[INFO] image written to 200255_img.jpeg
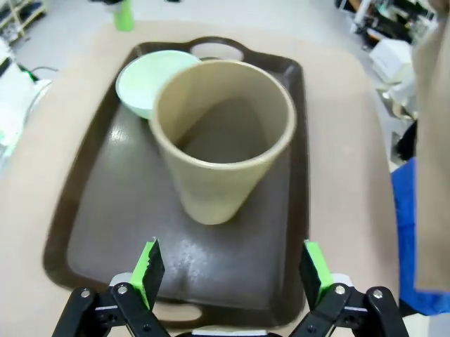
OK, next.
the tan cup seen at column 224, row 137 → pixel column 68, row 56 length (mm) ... 2158
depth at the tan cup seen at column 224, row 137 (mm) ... 243
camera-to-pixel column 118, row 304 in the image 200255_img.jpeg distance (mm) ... 84
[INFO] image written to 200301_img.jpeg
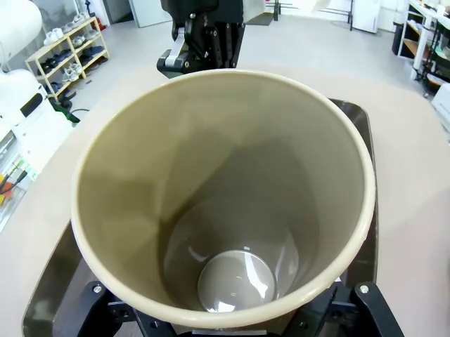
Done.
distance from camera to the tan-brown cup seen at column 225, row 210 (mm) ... 160
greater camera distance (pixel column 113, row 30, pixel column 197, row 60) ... pixel column 113, row 30
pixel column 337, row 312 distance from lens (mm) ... 86
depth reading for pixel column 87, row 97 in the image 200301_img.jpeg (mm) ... 2199
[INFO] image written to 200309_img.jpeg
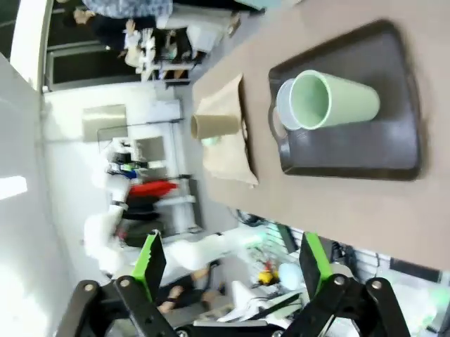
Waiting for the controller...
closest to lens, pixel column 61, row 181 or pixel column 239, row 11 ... pixel column 239, row 11
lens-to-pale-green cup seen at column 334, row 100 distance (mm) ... 320
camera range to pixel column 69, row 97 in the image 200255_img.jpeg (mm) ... 356
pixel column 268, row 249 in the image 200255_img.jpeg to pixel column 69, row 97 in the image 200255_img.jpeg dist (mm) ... 384
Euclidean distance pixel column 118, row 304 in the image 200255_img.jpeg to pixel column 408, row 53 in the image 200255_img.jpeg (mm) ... 2401
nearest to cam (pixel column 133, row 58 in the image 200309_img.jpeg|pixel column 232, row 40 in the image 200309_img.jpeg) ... pixel column 232, row 40 in the image 200309_img.jpeg
